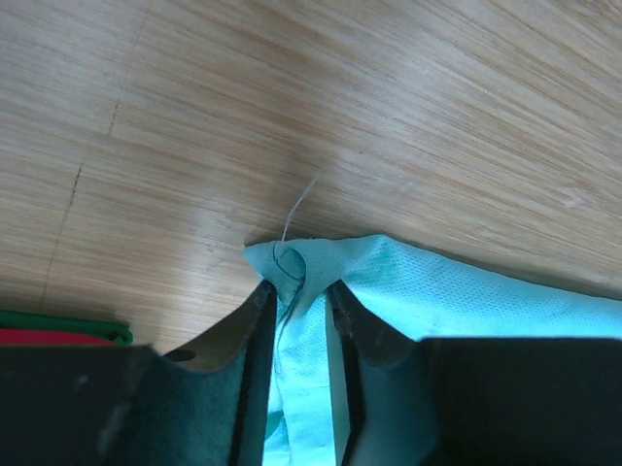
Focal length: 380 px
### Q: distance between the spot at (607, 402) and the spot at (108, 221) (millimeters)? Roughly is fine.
About 131mm.

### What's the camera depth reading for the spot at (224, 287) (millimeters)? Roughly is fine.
Close to 153mm.

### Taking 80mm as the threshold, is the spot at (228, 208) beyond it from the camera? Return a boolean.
true

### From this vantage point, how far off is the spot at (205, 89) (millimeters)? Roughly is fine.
Roughly 96mm from the viewpoint.

